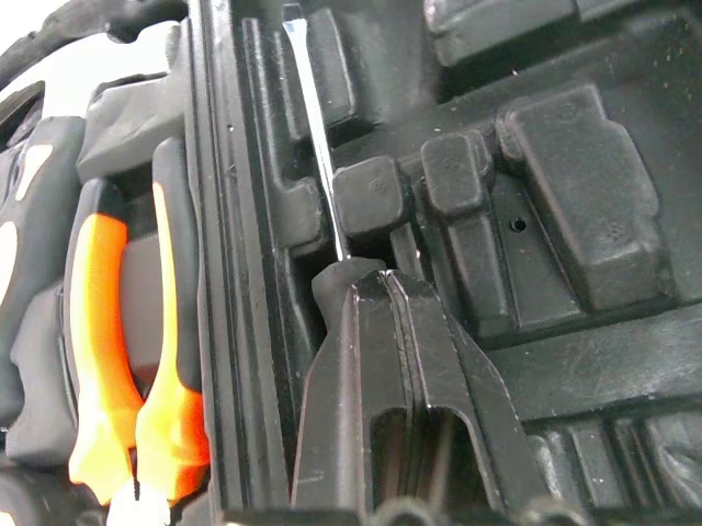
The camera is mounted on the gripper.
What's the camera depth reading for the surface at (95,215)? Roughly is fine.
=> Relative to the camera, the surface at (95,215) sits at a depth of 6 in.
Tell me if the surface at (593,401) is beyond 9 in from the camera.
=> no
From the camera's viewpoint, is the surface at (247,99) closer in than the surface at (623,311)?
=> no
Guess how far the surface at (585,292) is from the lens. Roughly is fine.
=> The surface at (585,292) is at a depth of 4 in.
Depth reading at the surface at (358,77)? Roughly is fine.
=> The scene depth at the surface at (358,77) is 5 in.
